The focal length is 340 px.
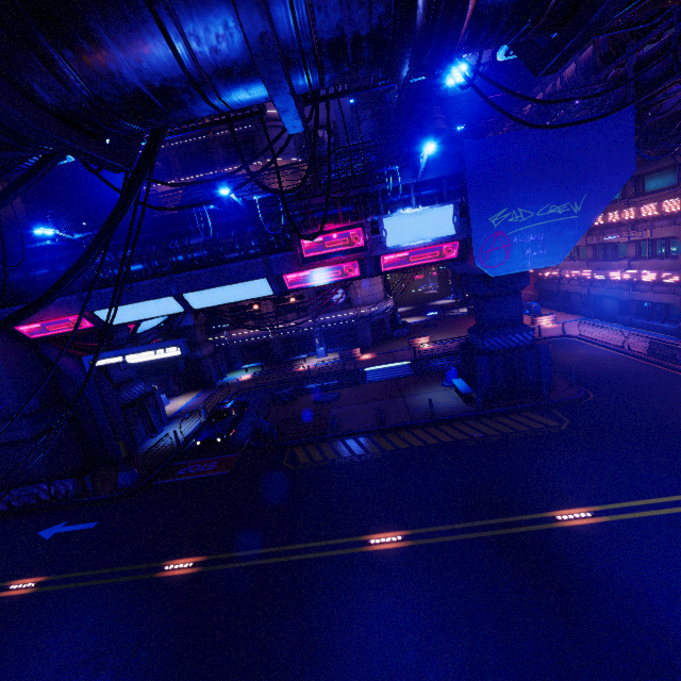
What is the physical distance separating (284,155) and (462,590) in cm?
3994

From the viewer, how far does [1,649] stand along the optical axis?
10391 millimetres

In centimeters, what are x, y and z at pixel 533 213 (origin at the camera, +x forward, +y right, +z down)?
(1566, 888, -585)

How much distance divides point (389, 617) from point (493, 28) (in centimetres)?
1173

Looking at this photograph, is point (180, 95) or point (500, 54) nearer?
point (180, 95)

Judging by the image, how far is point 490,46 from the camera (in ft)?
7.91

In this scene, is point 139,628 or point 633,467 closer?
point 139,628

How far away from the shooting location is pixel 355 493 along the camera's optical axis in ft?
47.3

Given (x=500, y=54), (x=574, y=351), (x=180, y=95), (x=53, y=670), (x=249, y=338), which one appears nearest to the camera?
(x=180, y=95)

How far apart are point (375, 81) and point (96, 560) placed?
1812 centimetres

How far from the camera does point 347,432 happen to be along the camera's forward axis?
63.9 ft

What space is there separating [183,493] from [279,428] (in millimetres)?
5703

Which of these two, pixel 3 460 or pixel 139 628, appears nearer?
pixel 139 628

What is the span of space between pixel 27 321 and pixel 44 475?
8497 mm

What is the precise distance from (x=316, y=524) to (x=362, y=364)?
2001cm

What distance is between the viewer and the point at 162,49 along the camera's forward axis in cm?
194

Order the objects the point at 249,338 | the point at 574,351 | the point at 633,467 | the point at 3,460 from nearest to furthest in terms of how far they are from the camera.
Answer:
the point at 633,467, the point at 3,460, the point at 574,351, the point at 249,338

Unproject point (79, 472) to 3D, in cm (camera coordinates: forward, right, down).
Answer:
(2092, -1605, 814)

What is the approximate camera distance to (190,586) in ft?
37.2

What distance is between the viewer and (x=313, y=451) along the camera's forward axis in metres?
18.5

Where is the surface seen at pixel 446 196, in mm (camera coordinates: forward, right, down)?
(15914, 4948, -6739)

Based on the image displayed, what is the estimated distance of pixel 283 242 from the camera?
16.7m

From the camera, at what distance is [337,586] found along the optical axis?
407 inches
